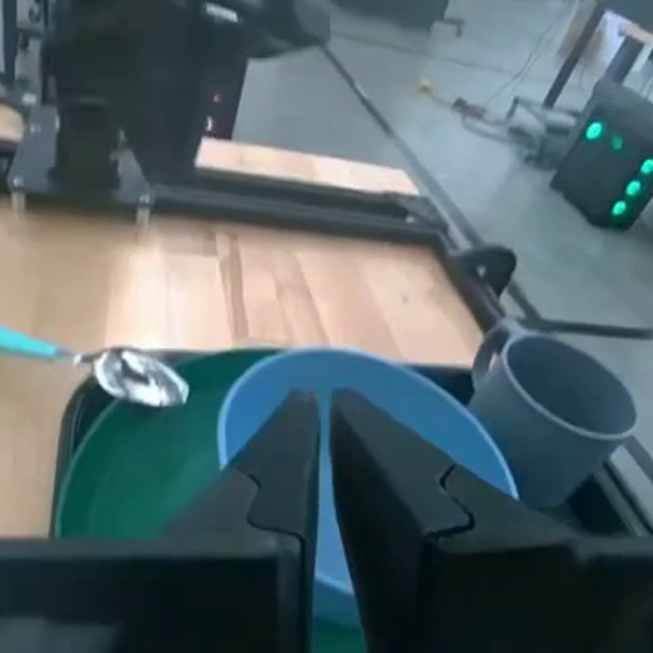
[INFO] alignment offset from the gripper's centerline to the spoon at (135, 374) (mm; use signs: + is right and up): (-95, -98)
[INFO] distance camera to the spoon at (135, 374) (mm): 358
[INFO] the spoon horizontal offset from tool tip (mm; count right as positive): -95
